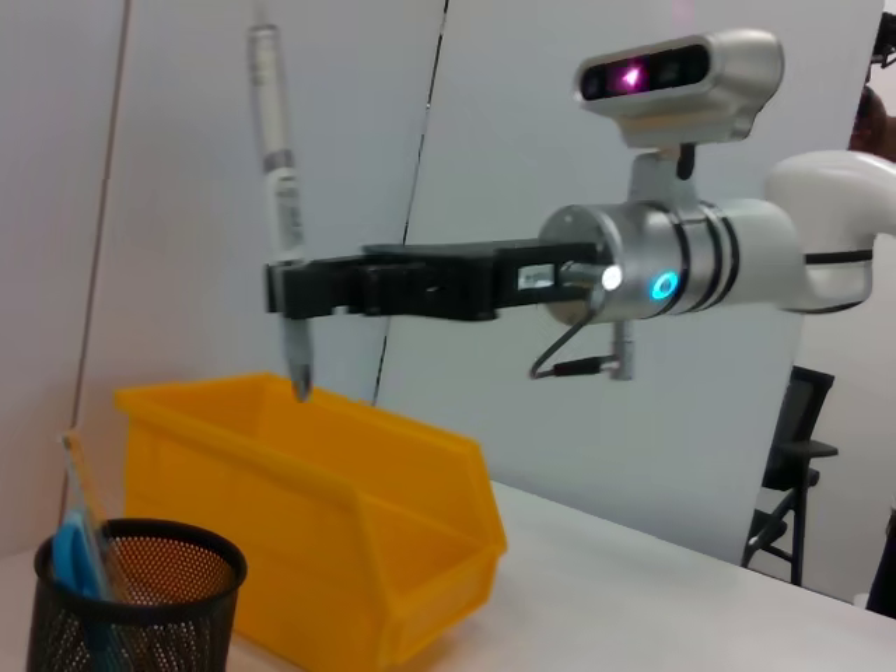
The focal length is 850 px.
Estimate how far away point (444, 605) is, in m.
0.49
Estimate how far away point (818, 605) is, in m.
0.71
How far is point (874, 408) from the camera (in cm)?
242.2
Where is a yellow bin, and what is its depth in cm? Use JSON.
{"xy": [359, 510], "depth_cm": 43.2}
